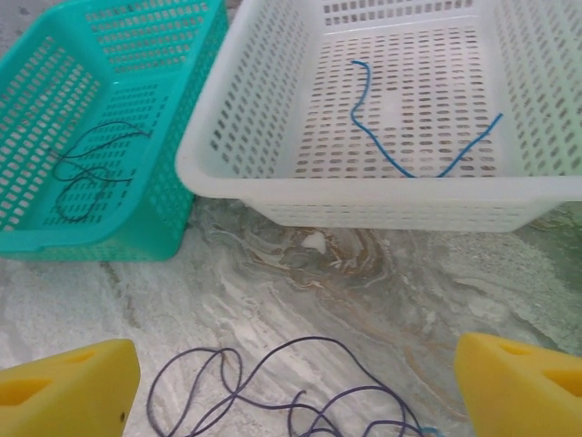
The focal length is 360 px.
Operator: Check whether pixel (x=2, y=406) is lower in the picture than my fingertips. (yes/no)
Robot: yes
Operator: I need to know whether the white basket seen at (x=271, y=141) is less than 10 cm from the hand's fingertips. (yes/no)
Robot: no
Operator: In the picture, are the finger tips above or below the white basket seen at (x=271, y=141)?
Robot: below
